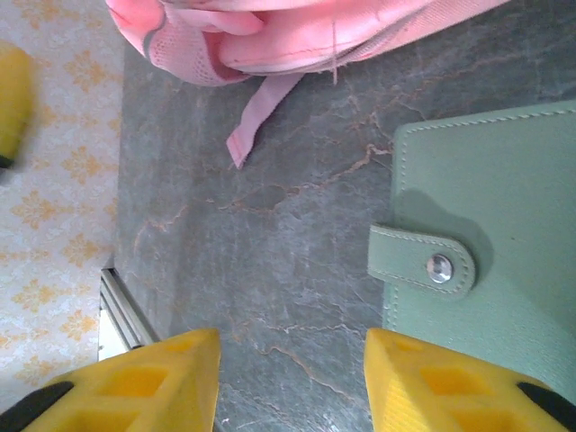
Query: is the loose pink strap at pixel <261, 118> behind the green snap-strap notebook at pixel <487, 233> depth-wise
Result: yes
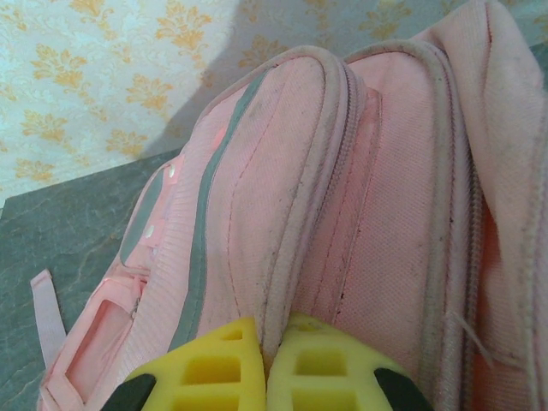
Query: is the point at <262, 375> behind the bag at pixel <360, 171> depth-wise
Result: no
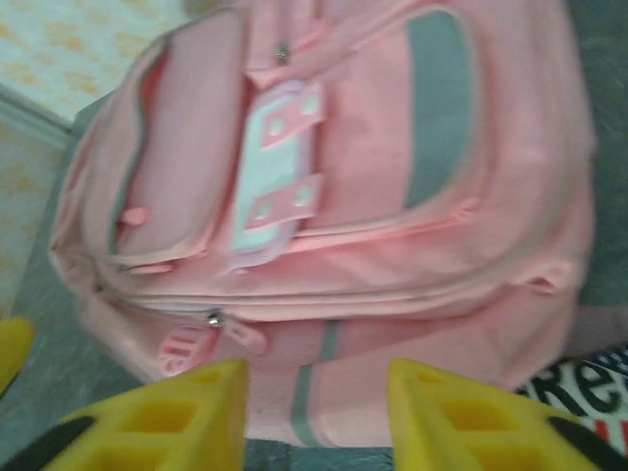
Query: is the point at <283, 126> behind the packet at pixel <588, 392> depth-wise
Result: yes
